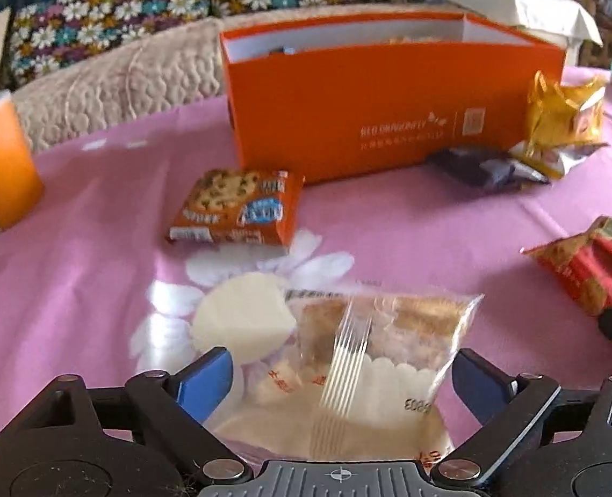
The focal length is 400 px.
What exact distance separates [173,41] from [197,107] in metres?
0.601

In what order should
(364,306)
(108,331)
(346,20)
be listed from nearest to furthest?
(364,306) < (108,331) < (346,20)

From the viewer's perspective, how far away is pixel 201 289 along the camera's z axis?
0.753ft

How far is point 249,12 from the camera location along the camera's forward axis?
43.02 inches

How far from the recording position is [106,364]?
193 mm

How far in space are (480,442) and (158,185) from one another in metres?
0.318

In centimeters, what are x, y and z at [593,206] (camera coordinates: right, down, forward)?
(22.3, -3.5, 25.4)

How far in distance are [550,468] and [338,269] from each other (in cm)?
18.2

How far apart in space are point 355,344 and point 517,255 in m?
0.150

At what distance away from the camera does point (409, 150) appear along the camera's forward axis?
296 millimetres

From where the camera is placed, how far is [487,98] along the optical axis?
0.280 m

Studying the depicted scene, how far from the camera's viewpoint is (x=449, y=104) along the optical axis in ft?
0.912

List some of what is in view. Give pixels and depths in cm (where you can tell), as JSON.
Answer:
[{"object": "cookie packet", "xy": [238, 207], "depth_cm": 25.3}, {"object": "clear-wrapped pastry", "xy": [370, 346]}]

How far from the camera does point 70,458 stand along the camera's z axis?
5.7 centimetres

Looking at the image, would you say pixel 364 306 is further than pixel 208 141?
No

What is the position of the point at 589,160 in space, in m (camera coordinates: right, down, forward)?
(0.269, -0.088, 0.308)

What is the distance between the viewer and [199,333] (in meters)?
0.204

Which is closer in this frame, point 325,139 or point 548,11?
point 325,139
